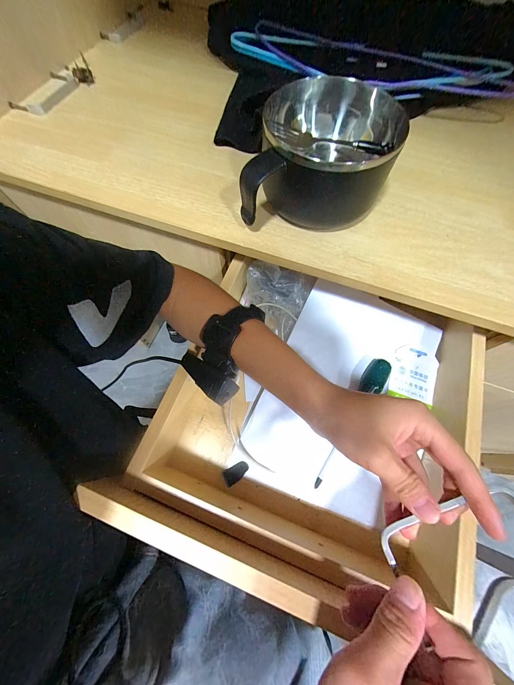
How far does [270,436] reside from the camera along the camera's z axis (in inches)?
14.00

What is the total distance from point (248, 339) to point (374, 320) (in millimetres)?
243

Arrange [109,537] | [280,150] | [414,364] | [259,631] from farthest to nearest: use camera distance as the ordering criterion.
1. [414,364]
2. [109,537]
3. [259,631]
4. [280,150]

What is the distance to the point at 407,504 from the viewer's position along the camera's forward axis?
18.4 cm

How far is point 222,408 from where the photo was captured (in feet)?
1.236

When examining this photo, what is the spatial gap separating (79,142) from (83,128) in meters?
0.039

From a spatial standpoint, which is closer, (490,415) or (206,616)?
(206,616)

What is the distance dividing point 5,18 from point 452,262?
0.677 metres

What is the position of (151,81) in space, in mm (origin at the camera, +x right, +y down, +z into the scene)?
(-185, -458, 444)

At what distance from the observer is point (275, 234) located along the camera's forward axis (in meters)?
0.312

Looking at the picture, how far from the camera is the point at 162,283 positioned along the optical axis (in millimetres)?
273

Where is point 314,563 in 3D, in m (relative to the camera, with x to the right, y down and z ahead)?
(0.055, 0.213, 0.243)

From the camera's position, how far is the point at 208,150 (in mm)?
366

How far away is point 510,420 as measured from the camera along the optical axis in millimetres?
517

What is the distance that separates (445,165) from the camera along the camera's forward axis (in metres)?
0.369

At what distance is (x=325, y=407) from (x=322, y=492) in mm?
188

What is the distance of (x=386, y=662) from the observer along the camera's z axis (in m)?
0.135

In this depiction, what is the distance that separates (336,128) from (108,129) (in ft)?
1.121

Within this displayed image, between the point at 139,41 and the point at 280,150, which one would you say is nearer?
the point at 280,150

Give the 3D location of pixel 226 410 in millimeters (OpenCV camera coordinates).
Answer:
(-45, 101, 376)

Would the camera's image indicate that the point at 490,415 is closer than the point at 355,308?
No

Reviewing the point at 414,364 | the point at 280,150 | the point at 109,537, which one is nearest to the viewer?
the point at 280,150

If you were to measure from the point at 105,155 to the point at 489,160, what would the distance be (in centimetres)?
55.6
